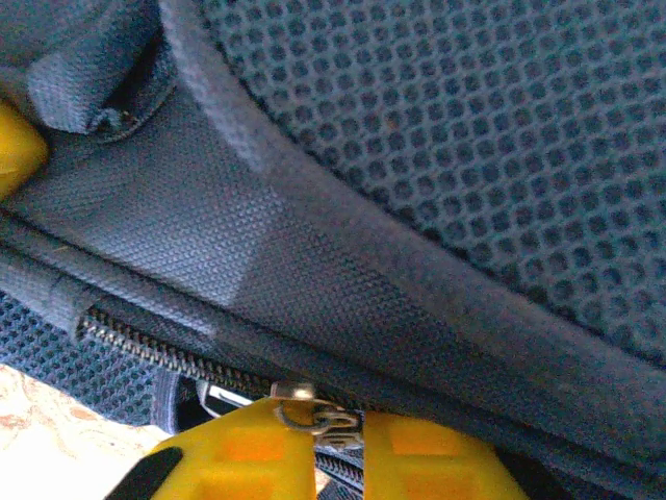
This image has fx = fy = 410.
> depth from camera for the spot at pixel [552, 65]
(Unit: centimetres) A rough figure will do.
The spot at pixel [552, 65] sits about 6 cm away.
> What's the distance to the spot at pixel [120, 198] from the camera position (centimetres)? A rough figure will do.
Roughly 8 cm.
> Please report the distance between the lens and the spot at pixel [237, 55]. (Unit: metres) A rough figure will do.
Depth: 0.06 m.
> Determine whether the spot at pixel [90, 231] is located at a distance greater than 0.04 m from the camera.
yes
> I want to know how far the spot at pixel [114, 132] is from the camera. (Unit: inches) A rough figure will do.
3 in from the camera.
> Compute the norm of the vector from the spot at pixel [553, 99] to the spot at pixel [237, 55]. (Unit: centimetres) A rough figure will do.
5 cm or so.
